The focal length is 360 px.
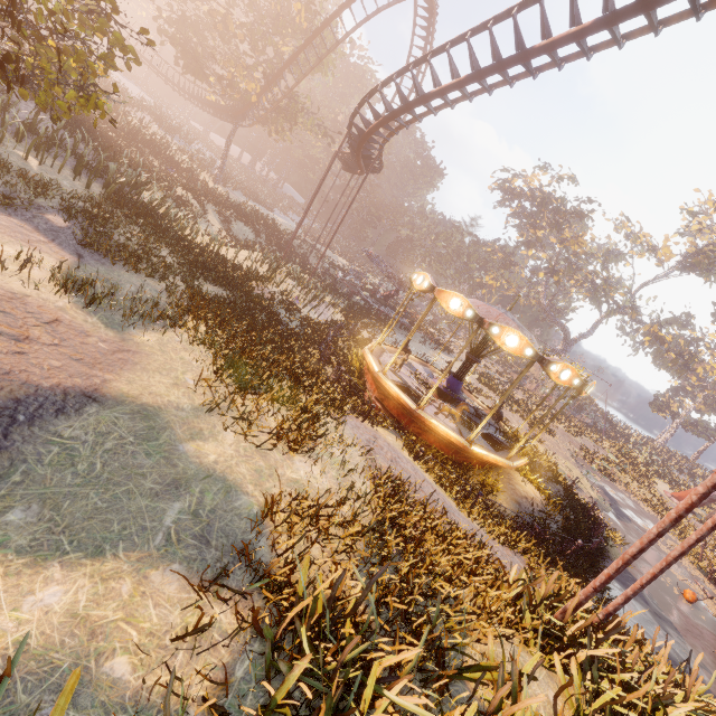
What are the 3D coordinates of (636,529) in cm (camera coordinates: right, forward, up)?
(1593, 2052, -984)

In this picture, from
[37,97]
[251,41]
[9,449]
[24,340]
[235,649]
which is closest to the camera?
[235,649]

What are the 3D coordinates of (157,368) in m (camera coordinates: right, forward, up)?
(-3.59, 6.40, -0.19)

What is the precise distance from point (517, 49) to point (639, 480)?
33.5 m

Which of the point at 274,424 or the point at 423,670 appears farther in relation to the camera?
the point at 274,424

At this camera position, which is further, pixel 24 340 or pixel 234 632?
pixel 24 340

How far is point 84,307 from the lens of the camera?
6691mm

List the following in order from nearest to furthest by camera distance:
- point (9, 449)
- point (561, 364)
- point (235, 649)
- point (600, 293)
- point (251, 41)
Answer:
point (235, 649)
point (9, 449)
point (561, 364)
point (251, 41)
point (600, 293)

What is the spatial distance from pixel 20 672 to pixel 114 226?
38.2 feet

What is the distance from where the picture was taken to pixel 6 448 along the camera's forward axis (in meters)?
3.86

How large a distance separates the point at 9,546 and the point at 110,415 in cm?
203

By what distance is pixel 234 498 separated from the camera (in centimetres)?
493

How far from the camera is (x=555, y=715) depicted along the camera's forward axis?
4582 millimetres

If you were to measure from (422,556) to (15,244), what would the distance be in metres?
9.87

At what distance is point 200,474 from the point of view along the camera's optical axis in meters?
4.96

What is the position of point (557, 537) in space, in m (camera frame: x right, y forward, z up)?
(6.39, 11.45, -5.74)

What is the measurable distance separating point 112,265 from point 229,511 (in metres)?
7.43

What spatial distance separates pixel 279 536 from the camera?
448 cm

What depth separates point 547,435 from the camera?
26875mm

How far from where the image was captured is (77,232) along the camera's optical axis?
30.7 feet

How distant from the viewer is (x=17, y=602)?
2900mm

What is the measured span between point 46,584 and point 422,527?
5.17 meters

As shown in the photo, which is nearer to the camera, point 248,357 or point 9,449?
point 9,449
